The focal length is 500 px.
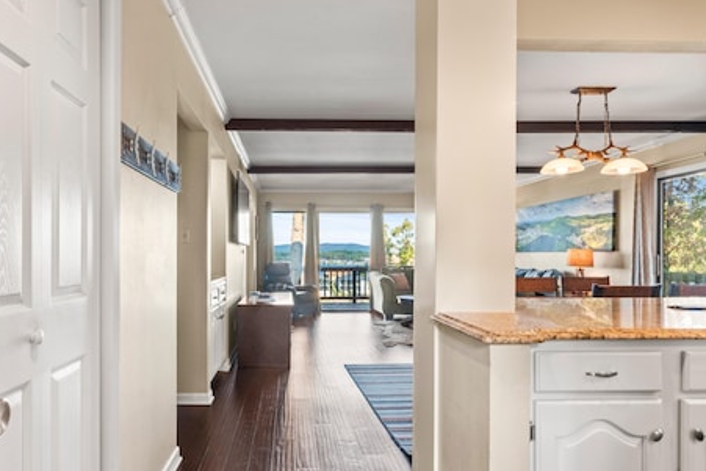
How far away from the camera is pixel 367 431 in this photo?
125 inches

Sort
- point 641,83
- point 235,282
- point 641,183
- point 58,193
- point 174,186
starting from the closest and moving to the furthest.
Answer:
point 58,193
point 174,186
point 641,83
point 235,282
point 641,183

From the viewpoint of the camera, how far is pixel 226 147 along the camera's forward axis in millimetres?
4931

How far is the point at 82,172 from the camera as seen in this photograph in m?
1.51

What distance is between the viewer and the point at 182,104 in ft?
9.94

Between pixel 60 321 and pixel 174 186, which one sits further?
pixel 174 186

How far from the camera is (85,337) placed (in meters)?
1.52

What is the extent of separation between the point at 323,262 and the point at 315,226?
1.38 meters

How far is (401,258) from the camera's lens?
454 inches

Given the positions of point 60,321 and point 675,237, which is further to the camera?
point 675,237

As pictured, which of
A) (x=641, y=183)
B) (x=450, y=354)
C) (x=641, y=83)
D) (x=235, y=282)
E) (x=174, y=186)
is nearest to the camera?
(x=450, y=354)

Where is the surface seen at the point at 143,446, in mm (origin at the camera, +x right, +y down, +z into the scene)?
(-886, 891, 2010)

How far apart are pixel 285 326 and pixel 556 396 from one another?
3656 mm

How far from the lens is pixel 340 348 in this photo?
19.9ft

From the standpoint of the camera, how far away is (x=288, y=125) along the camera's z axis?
16.4ft

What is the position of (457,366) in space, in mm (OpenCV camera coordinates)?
(368, 471, 1816)

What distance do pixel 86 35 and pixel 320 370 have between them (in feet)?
12.8

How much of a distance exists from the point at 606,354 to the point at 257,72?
3030 mm

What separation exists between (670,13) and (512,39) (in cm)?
88

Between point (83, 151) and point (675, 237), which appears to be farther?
point (675, 237)

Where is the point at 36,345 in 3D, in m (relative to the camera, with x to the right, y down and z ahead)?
(-0.81, 0.28, 1.20)

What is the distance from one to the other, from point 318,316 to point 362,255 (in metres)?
2.98

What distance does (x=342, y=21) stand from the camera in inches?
116
